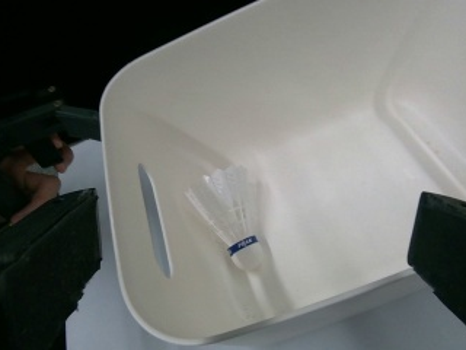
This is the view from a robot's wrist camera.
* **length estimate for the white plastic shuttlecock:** 8 cm
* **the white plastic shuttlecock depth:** 26 cm
